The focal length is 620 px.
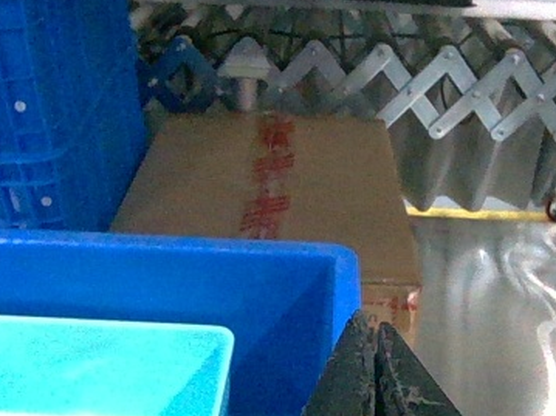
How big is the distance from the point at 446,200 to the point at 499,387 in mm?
1129

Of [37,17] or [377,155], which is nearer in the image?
[37,17]

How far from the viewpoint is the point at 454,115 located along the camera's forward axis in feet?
3.502

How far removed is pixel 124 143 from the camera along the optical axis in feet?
2.866

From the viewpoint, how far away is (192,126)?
1017mm

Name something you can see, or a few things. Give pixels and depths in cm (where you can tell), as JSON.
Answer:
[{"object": "expandable roller conveyor", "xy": [454, 87], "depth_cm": 107.3}, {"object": "brown cardboard box", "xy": [268, 197], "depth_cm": 84.5}, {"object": "shiny floor", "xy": [533, 359]}]

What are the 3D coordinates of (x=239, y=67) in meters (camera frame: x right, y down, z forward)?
(-0.065, -0.237, 1.043)

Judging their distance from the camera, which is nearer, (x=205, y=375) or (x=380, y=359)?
(x=380, y=359)

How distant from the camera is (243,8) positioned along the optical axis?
117.3 cm

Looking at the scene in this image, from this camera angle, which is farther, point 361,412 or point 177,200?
point 177,200

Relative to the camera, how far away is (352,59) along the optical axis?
1067mm

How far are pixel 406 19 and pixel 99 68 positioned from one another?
61.7 centimetres

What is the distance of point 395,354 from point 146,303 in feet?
1.351

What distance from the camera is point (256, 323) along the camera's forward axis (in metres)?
0.478

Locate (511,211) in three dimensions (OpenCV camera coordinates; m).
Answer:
(0.700, 0.009, 1.819)

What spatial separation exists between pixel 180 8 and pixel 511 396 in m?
0.927

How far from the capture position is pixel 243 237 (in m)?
0.764

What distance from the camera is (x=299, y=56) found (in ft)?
3.448
